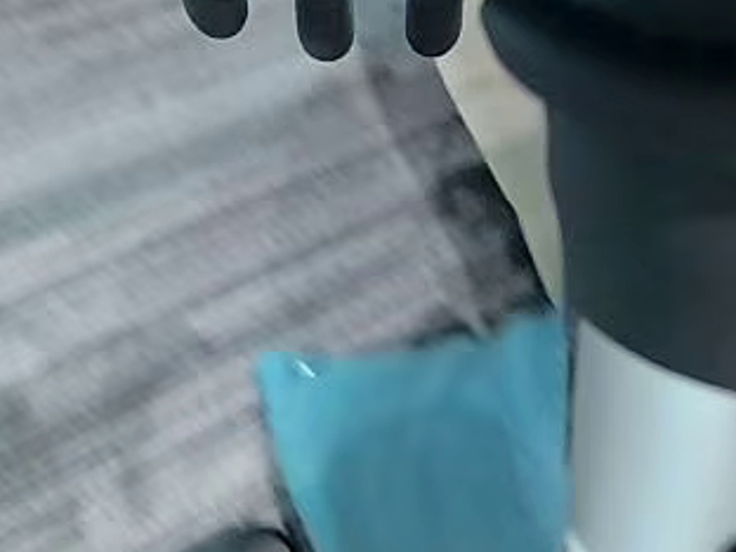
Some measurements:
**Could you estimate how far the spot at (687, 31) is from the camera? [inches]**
Roughly 2.1 inches.

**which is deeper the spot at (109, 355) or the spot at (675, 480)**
The spot at (109, 355).

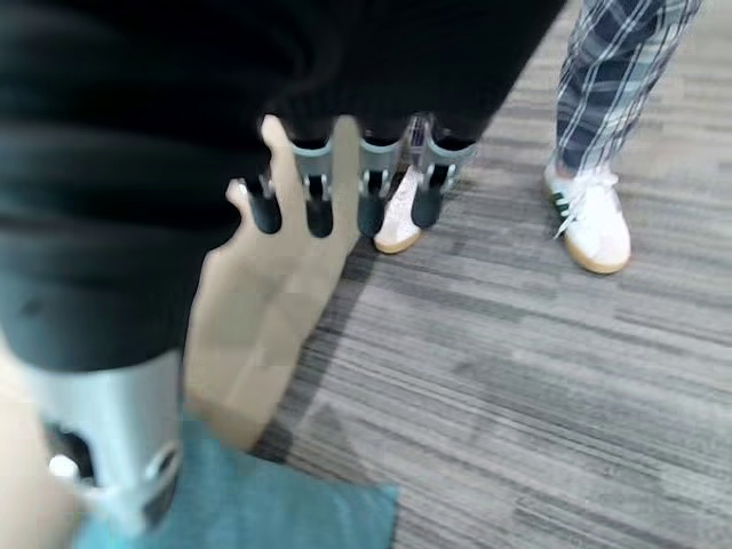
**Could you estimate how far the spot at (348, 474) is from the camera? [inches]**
Roughly 22.5 inches.

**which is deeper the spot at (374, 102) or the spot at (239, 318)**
The spot at (239, 318).

